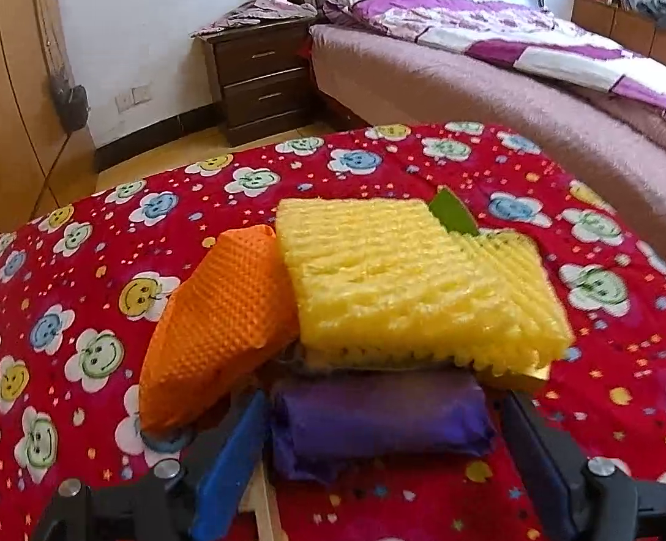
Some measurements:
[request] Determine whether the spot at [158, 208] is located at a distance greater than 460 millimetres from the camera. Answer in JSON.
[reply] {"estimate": false}
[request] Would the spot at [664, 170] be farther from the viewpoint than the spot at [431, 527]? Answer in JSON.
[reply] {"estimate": true}
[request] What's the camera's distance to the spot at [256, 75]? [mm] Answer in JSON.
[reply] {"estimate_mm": 1405}
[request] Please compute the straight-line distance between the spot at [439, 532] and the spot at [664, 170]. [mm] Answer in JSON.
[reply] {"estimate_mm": 729}
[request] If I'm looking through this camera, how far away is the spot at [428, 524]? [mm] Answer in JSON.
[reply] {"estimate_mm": 99}
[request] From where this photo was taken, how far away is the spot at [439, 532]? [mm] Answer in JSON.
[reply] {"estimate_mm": 97}
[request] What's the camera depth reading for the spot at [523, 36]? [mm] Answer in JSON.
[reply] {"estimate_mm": 1109}
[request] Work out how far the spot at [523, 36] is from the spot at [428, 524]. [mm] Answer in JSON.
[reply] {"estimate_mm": 1572}
